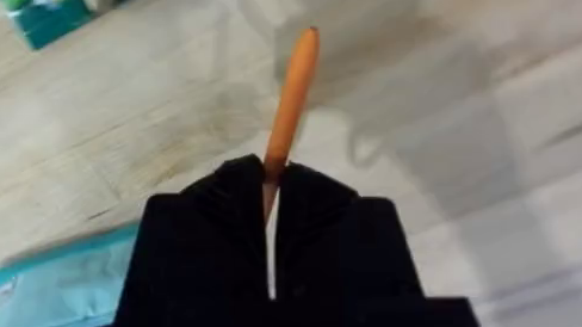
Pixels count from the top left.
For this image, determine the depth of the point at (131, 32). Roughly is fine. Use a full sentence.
Measured from the camera, the point at (131, 32) is 33 centimeters away.
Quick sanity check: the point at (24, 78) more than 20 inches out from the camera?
No
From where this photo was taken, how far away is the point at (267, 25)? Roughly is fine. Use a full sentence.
The range from the camera to the point at (267, 25) is 32 centimeters.
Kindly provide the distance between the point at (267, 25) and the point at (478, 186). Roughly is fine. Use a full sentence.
A straight line from the point at (267, 25) to the point at (478, 186) would be 21 centimeters long.
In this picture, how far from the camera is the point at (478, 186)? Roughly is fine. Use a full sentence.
The point at (478, 186) lies at roughly 36 centimeters from the camera.
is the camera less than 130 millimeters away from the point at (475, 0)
No
